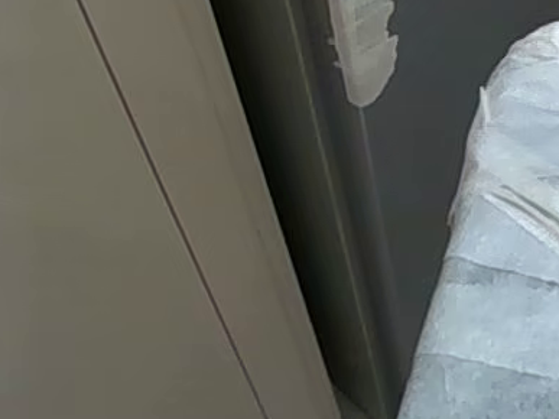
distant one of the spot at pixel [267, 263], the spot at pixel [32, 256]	the spot at pixel [267, 263]
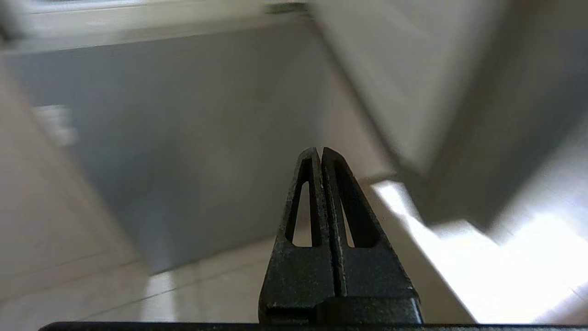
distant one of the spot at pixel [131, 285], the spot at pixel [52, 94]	the spot at pixel [131, 285]
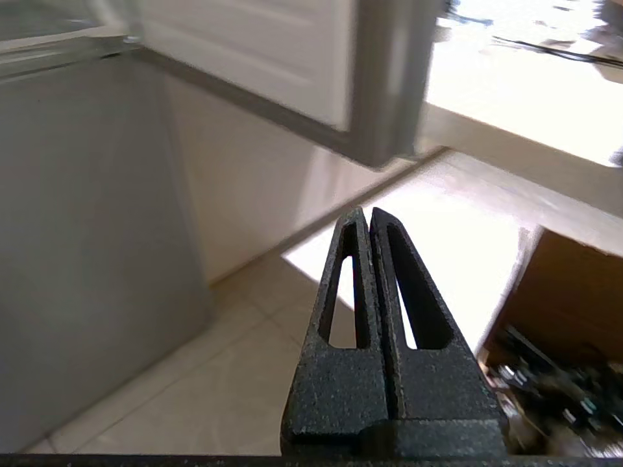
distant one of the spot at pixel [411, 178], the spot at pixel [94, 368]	the spot at pixel [411, 178]
